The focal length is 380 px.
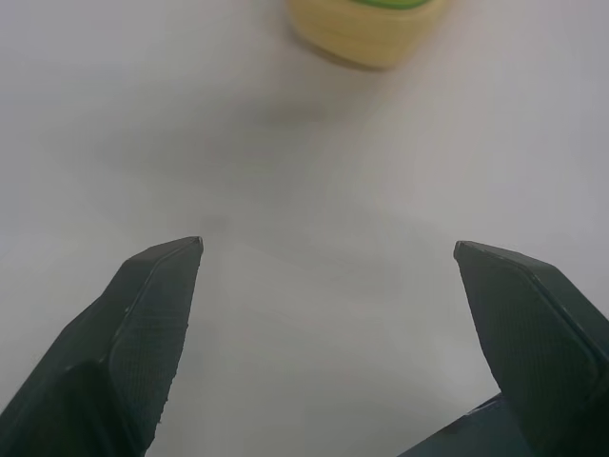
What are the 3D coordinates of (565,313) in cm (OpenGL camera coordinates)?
(4.4, -1.4, -6.2)

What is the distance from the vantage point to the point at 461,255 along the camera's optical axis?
9.8 centimetres

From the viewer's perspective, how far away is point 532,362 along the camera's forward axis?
67 mm

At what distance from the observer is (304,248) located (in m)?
0.126

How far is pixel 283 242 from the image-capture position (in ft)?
0.416

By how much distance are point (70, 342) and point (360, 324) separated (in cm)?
7.8

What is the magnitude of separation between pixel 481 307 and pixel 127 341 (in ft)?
0.243

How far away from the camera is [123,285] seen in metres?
0.068

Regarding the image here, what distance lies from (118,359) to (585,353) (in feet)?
0.239

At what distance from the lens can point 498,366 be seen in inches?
3.04

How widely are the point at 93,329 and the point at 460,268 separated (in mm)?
85

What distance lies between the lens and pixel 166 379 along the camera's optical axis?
0.246 feet

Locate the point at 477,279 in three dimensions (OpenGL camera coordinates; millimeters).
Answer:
(42, -12, -90)

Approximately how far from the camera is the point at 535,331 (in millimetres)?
67

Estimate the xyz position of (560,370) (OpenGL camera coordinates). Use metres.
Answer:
(0.042, -0.023, -0.061)

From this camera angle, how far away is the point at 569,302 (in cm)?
6.4
